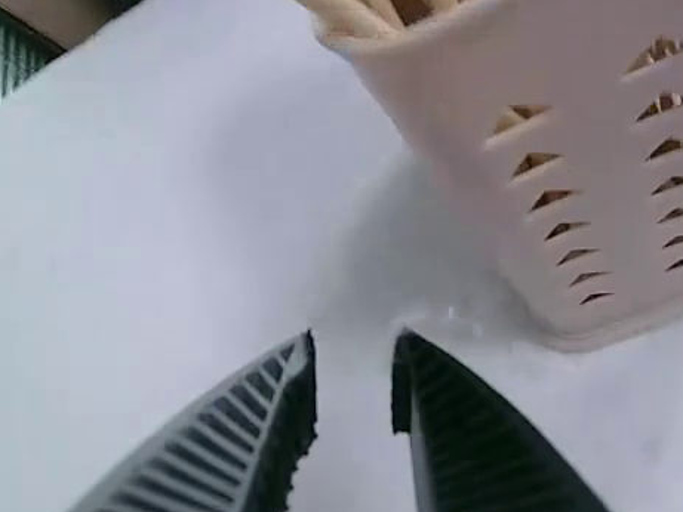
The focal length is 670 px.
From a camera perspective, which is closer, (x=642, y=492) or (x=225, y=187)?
(x=642, y=492)

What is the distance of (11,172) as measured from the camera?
484 millimetres

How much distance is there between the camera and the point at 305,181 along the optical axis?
0.324 m

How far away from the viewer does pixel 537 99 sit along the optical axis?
0.430 ft

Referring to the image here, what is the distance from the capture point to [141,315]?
0.350 m

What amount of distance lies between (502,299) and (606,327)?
0.039 meters

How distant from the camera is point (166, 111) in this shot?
41.1 centimetres

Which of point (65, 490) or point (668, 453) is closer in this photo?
point (668, 453)

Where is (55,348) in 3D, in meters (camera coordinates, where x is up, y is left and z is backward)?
(-0.051, 0.157, -0.376)

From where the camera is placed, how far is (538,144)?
0.469 ft

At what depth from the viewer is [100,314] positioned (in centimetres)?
36.7

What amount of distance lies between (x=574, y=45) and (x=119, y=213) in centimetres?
32.4

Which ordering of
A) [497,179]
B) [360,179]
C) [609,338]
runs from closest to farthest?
[497,179]
[609,338]
[360,179]

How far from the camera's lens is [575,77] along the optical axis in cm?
12.7

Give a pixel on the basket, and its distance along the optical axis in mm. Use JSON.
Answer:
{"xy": [606, 164], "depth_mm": 152}

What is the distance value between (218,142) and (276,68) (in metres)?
0.052

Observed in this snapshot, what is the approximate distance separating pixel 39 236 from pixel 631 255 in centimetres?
36.6

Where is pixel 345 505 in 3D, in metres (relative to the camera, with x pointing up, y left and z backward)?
(-0.090, -0.002, -0.248)
